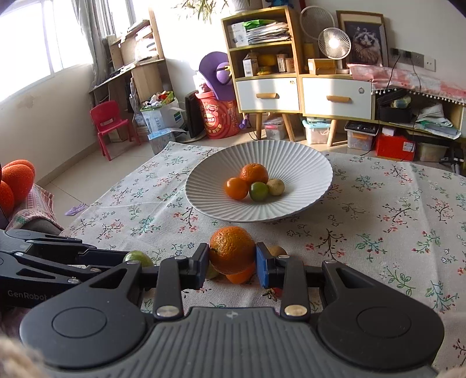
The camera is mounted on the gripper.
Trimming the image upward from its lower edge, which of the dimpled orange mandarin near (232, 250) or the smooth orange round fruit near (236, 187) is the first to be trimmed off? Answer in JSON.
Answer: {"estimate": "the dimpled orange mandarin"}
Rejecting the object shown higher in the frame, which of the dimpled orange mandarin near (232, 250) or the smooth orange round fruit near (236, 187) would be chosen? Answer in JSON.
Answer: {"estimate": "the dimpled orange mandarin"}
